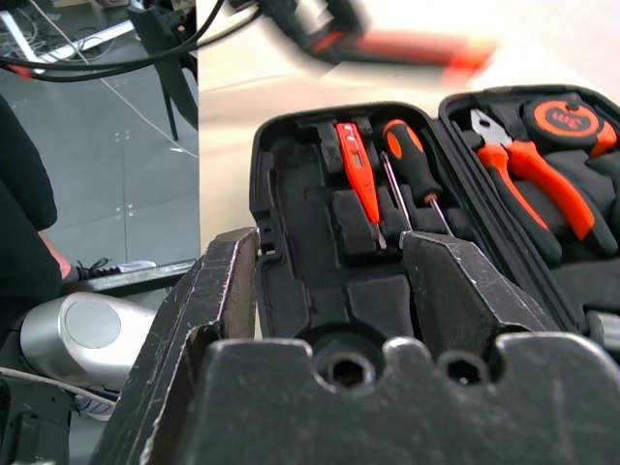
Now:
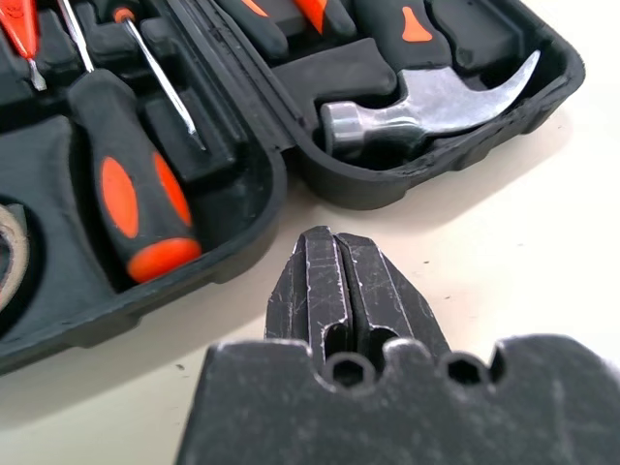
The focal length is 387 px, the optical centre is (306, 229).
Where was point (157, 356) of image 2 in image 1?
out of view
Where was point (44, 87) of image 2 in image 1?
[384, 247]
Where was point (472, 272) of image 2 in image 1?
out of view
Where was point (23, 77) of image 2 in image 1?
[375, 238]
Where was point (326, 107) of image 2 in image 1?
[595, 315]
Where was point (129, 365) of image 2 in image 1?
out of view
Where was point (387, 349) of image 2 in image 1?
on the gripper
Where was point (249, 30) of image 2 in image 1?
[532, 236]
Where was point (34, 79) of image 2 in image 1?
[379, 240]
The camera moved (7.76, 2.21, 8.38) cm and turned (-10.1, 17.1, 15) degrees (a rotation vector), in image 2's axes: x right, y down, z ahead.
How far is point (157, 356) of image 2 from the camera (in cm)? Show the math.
Same point in image 1: out of view, so can't triangulate
Estimated depth ~ 11.9 cm
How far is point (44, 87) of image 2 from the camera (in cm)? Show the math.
Same point in image 1: (384, 247)
Lens distortion: small
Without the rotation = (384, 247) rotated by (10.1, -17.1, -15) degrees = (262, 173)
Shift in x = 262 - 44 = 218 px
Pixels from centre = 262 - 306 = -44 px
Depth = (focal length * move right - pixels from centre * move ahead) / shift = (387 * 7.76 - (-44) * 8.38) / 218 = (3003.12 - (-368.72)) / 218 = 3371.84 / 218 = 15.5 cm
